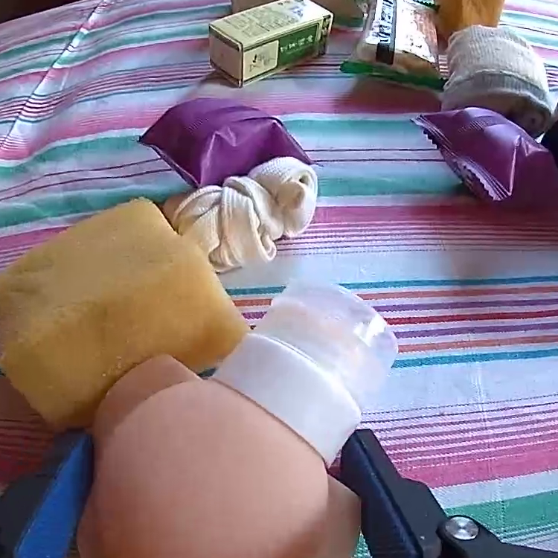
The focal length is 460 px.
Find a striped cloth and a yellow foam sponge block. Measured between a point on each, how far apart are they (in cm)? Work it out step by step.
Striped cloth: at (519, 403), depth ≈ 12.3 cm
Yellow foam sponge block: at (114, 292), depth ≈ 11.8 cm
Gap across the image ≈ 12.9 cm
Depth gap = 12.3 − 11.8 = 0.5 cm
Total distance = √(gap across the image² + depth gap²) = √(12.9² + 0.5²) = 12.9 cm
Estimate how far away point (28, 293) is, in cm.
12.4
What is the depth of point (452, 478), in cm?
11.7
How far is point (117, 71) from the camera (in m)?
0.272
